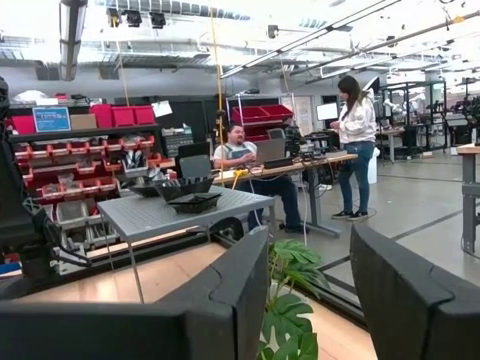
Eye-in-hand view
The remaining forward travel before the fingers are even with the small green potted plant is 15.7 centimeters.
